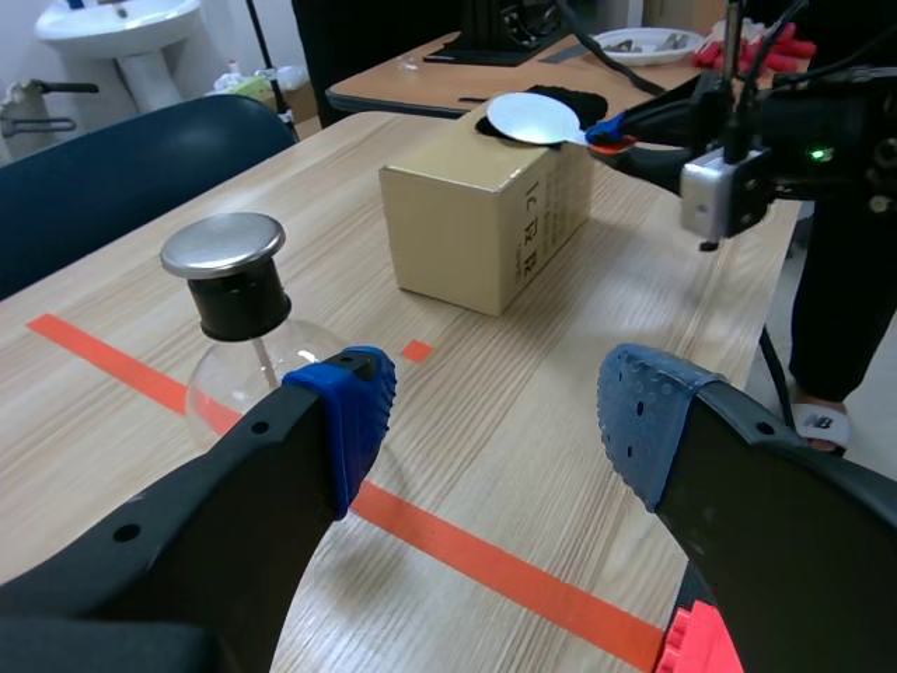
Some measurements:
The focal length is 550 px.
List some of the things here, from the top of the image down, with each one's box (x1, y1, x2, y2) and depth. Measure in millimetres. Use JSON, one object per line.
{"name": "white sink", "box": [35, 0, 200, 111], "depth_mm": 1935}
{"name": "black monitor stand", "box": [423, 0, 566, 67], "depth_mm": 984}
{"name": "red glove", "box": [692, 22, 816, 73], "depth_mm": 813}
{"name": "white plate", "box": [594, 28, 704, 66], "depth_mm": 929}
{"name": "cardboard box", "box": [262, 83, 318, 123], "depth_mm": 2195}
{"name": "black cloth", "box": [475, 86, 608, 137], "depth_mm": 433}
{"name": "dark blue chair", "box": [0, 95, 294, 299], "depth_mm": 574}
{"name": "cardboard box", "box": [380, 105, 594, 315], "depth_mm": 374}

